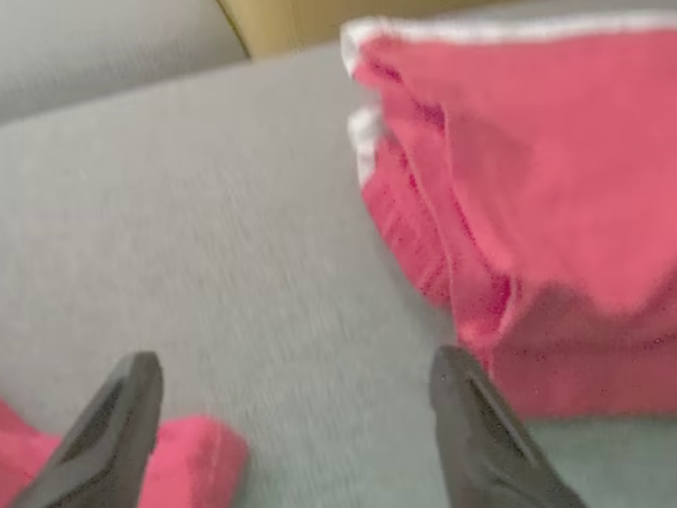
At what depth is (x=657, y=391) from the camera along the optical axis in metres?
0.173

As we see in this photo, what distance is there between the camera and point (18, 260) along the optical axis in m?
0.254

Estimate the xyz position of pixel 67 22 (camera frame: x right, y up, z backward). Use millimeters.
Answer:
(-241, 205, -593)

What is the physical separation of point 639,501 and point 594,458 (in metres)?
0.015

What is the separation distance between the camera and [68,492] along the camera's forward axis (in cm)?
7.7

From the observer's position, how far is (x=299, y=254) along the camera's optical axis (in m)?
0.242

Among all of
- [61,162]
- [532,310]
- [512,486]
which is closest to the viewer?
[512,486]

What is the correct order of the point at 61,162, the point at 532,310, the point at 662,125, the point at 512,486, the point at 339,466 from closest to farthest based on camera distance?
the point at 512,486 → the point at 532,310 → the point at 339,466 → the point at 662,125 → the point at 61,162

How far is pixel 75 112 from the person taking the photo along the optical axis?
14.93 inches

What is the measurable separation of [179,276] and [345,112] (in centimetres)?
13.2

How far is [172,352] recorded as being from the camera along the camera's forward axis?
0.209 meters

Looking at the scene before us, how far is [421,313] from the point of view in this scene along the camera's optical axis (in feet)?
0.710

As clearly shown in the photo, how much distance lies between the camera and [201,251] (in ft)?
0.814

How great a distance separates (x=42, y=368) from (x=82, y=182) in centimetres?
11.9

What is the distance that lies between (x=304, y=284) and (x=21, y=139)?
0.215 metres

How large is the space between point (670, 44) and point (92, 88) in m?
0.453

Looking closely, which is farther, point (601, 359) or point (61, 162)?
point (61, 162)

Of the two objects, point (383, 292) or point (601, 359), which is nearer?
point (601, 359)

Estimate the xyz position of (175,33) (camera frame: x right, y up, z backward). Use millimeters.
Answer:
(-145, 194, -600)

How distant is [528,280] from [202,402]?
0.325ft

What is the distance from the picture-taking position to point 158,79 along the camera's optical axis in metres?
0.580

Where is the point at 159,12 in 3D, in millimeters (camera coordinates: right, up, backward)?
(-165, 220, -621)
